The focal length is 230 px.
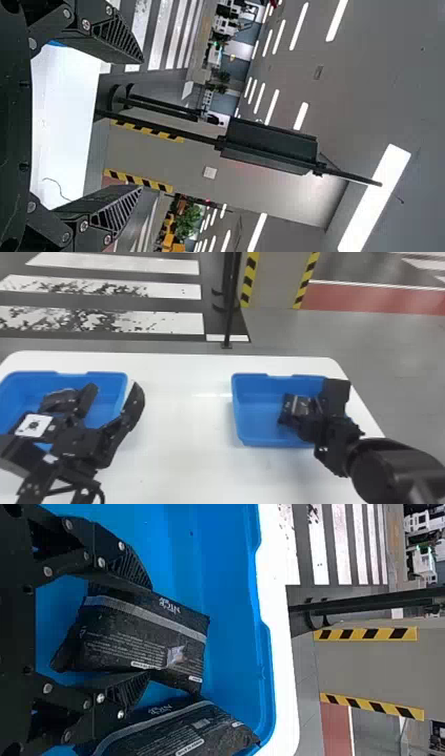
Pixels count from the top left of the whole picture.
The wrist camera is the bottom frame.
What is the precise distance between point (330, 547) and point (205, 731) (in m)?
2.931

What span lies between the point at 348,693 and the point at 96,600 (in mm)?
2332

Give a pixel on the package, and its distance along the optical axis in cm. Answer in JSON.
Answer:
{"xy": [181, 634], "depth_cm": 20.6}

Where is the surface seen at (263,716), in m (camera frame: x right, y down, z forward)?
(0.040, 0.093, 0.240)

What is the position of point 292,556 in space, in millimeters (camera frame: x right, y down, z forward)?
(583, -631, 1988)

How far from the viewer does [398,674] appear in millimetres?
1777

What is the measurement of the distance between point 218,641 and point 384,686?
2112mm

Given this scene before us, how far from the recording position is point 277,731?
378 millimetres

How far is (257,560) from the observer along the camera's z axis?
13.93 inches

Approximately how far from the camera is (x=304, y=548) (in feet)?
7.133

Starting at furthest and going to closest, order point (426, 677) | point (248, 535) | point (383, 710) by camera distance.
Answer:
point (383, 710)
point (426, 677)
point (248, 535)

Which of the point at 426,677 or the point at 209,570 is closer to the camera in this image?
the point at 209,570

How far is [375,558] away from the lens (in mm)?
4189

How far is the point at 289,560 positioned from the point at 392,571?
4.669 meters

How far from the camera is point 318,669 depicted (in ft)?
7.340

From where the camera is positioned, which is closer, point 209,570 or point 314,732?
point 209,570

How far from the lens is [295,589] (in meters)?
2.010

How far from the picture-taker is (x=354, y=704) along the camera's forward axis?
2.030 metres
